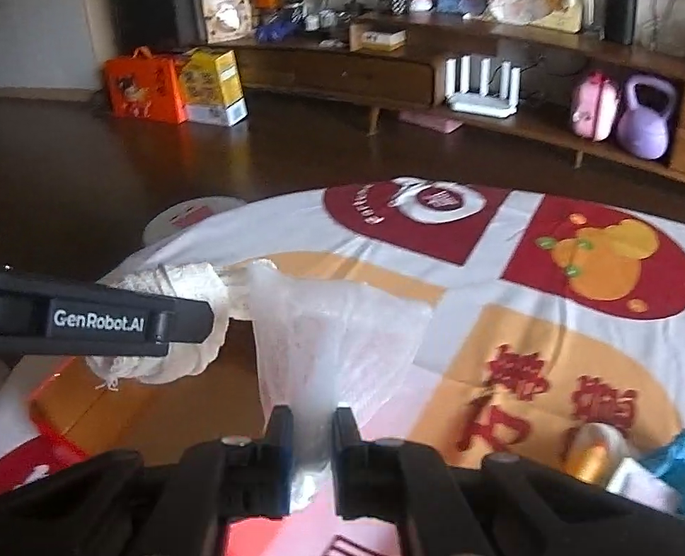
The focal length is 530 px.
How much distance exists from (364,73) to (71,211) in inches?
46.36

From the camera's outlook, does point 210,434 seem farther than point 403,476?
Yes

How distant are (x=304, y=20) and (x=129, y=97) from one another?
93.5cm

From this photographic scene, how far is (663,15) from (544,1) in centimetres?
45.6

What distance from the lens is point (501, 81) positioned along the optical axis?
1.766 m

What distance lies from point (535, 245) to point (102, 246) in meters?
1.367

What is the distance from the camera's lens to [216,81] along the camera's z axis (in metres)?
2.049

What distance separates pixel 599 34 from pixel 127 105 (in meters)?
2.115

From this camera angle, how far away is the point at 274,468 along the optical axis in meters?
0.096

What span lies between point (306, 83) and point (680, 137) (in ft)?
4.568

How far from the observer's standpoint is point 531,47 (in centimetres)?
176.2

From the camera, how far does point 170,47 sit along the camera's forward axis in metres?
2.176

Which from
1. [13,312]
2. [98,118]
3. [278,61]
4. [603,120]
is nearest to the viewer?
[13,312]

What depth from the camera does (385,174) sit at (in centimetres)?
175.5

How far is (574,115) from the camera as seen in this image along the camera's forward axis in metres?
1.550

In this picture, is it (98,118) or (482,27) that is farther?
(98,118)

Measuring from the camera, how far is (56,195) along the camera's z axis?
1.821m

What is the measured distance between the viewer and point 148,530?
61 mm

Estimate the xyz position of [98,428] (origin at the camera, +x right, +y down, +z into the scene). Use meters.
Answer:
(-0.187, 0.115, 0.364)

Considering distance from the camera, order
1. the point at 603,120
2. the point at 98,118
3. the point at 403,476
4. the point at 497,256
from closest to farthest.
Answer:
1. the point at 403,476
2. the point at 497,256
3. the point at 603,120
4. the point at 98,118

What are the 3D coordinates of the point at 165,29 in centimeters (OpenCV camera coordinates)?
(-80.0, -115.4, 214.4)

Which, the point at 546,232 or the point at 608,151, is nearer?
the point at 546,232

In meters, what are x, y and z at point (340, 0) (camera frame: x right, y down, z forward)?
(0.005, -1.195, 2.051)
